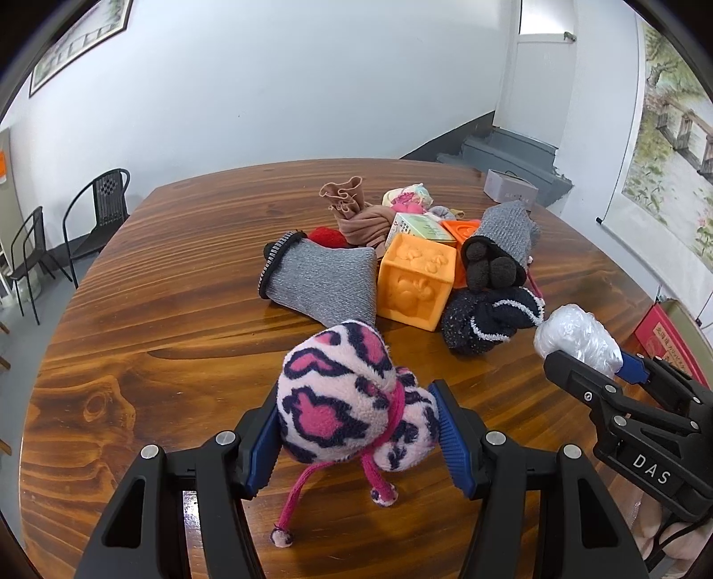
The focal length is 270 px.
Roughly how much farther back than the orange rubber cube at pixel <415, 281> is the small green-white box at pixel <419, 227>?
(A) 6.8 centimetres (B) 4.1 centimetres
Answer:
(B) 4.1 centimetres
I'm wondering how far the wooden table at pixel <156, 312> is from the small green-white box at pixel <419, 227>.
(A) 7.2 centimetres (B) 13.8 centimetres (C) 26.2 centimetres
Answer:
(C) 26.2 centimetres
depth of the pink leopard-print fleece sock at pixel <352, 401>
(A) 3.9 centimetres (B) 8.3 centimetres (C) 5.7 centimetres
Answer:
(B) 8.3 centimetres
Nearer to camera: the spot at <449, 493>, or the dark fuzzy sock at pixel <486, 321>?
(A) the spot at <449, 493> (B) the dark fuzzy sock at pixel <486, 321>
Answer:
(A) the spot at <449, 493>
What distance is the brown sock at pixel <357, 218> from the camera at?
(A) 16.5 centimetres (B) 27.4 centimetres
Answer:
(B) 27.4 centimetres
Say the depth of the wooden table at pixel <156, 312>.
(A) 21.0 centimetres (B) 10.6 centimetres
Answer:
(A) 21.0 centimetres
